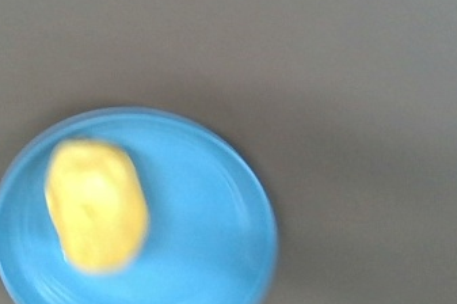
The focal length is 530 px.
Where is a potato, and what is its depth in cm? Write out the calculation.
Location: (95, 206)
Endpoints: (77, 140), (116, 268)
Size in pixels = √((116 − 77)² + (268 − 140)²) = 134 px
Actual size ≈ 8.5 cm
Depth = focal length × actual size / size in pixels = 530 × 8.5 / 134 = 33.6 cm
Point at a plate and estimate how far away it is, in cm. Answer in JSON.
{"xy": [202, 280], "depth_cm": 39.1}
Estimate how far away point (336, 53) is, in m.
0.340
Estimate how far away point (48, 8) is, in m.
0.331
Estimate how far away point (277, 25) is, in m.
0.334
